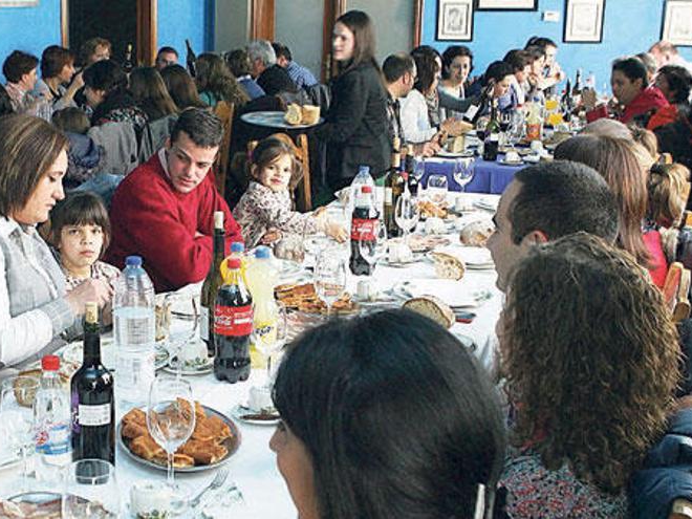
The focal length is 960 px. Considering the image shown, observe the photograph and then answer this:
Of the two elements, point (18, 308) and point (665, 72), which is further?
point (665, 72)

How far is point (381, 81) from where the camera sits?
5.20 metres

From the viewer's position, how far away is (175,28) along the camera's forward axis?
9.71m

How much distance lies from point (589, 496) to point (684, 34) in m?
9.20

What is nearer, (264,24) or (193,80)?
(193,80)

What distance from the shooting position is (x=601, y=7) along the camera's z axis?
991 cm

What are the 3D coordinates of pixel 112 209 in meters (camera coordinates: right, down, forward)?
(-0.80, -0.17, 3.23)

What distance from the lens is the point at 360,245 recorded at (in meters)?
2.97

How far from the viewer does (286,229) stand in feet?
11.9

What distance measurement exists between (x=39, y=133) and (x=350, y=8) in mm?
8526

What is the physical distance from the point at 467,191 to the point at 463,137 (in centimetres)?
55

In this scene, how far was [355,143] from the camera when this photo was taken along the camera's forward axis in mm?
5240

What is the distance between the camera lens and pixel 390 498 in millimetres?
962

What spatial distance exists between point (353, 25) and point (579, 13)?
224 inches

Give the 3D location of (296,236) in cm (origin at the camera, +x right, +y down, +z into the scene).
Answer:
(-17, -8, 320)

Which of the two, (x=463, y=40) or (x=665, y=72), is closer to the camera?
(x=665, y=72)

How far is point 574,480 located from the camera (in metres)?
1.44

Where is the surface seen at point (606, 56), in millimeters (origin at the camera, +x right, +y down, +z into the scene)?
(2702, -2111, 10023)

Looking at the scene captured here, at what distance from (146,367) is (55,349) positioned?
53 cm

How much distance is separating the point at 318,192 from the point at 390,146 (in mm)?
676

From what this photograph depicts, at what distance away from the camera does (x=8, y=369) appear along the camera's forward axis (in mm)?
2266

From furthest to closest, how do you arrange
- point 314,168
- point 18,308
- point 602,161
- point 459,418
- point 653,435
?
1. point 314,168
2. point 602,161
3. point 18,308
4. point 653,435
5. point 459,418

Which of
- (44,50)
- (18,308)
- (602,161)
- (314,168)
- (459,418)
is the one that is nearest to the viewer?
(459,418)
